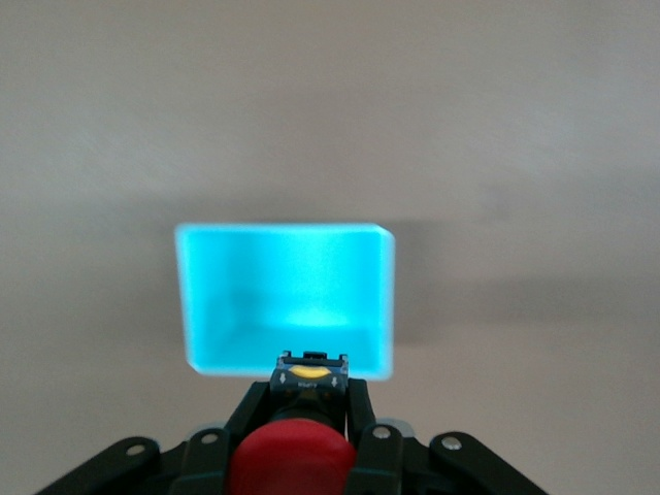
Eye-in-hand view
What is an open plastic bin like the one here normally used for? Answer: Holding or sorting small items
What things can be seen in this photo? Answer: An open bin, a gripper and a plain surface
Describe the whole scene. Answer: A bright cyan rectangular bin sits on a plain greyish-beige surface, with soft shadows around it. At the bottom of the view is a black gripper with a rounded red part and a small yellow mark. Nothing else is on the surface.
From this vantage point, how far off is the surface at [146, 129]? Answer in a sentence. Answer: The scene depth at the surface at [146, 129] is 0.33 meters.
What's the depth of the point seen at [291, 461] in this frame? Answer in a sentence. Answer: The estimated depth of the point seen at [291, 461] from the camera is 0.11 meters.
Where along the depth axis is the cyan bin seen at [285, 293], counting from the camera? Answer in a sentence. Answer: From the lens, the cyan bin seen at [285, 293] is about 0.35 meters away.
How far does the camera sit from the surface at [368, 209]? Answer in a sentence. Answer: The scene depth at the surface at [368, 209] is 0.33 meters.
